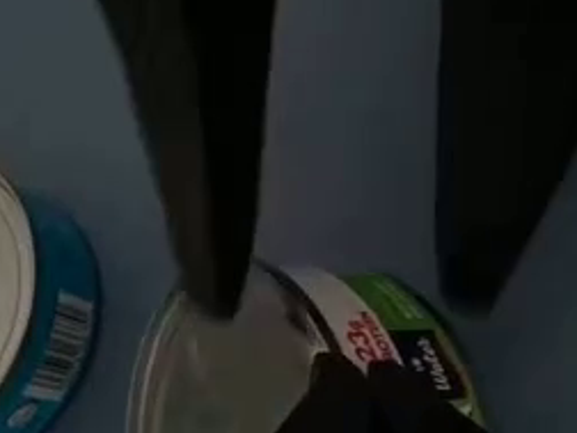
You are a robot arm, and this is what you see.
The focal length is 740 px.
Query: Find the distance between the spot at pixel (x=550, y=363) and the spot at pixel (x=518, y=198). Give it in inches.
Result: 2.2 in
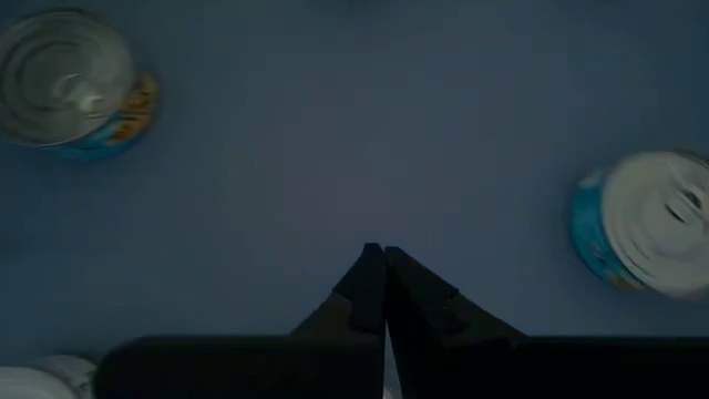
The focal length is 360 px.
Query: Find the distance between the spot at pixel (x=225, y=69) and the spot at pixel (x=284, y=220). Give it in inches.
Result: 4.3 in
